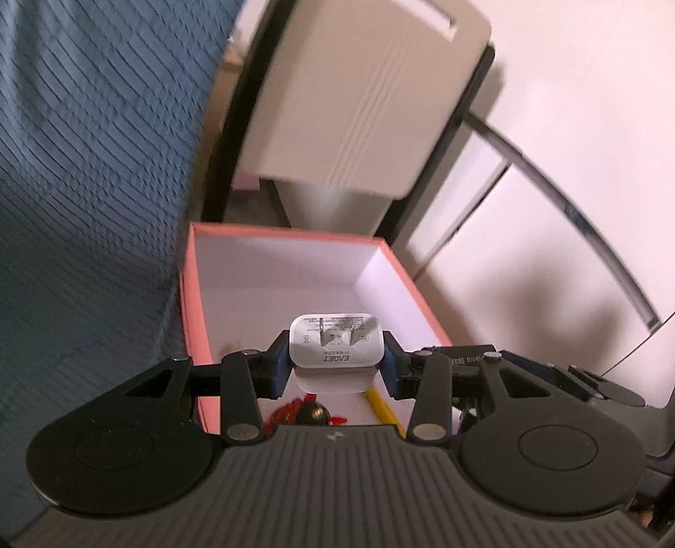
Of the open pink box at (295, 236) and the white plug charger at (336, 344), the camera is closer to the white plug charger.
The depth of the surface at (429, 450) is 53 mm.
The estimated depth of the surface at (263, 253) from the camera is 422 mm.
